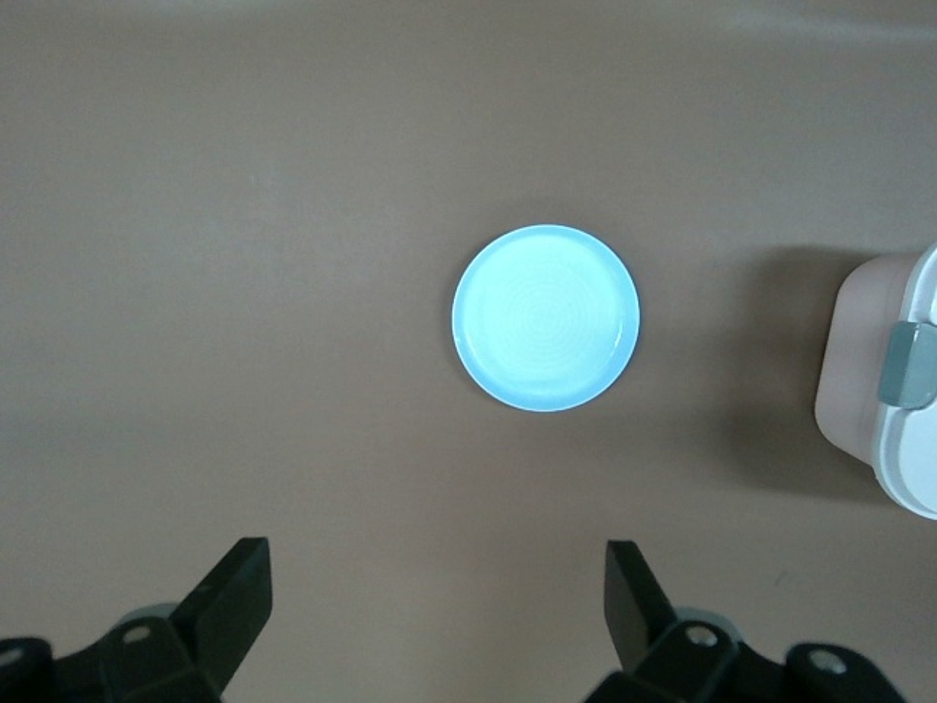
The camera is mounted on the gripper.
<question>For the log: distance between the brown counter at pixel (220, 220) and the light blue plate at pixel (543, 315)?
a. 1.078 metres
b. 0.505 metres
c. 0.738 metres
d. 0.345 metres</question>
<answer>d. 0.345 metres</answer>
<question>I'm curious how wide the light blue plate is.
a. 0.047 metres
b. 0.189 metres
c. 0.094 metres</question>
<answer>b. 0.189 metres</answer>
